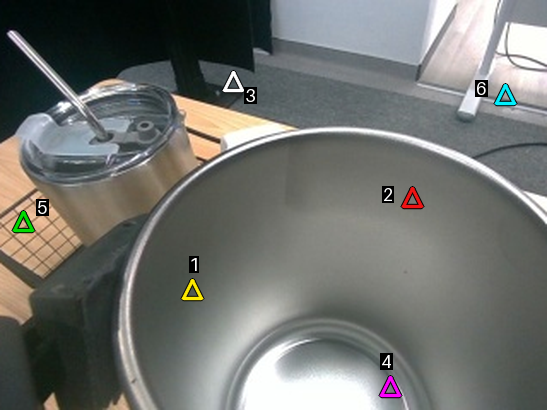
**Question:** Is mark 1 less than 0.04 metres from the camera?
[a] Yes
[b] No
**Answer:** b

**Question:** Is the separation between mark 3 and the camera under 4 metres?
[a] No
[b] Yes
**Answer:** b

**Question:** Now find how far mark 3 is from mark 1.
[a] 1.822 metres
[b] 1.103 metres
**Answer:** a

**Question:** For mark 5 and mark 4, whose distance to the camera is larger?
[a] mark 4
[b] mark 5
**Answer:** b

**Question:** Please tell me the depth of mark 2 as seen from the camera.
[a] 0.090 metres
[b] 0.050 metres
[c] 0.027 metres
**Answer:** a

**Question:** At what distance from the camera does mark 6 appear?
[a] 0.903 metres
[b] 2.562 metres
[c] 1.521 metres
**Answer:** c

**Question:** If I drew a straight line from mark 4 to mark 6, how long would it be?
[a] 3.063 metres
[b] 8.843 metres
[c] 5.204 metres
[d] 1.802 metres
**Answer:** d

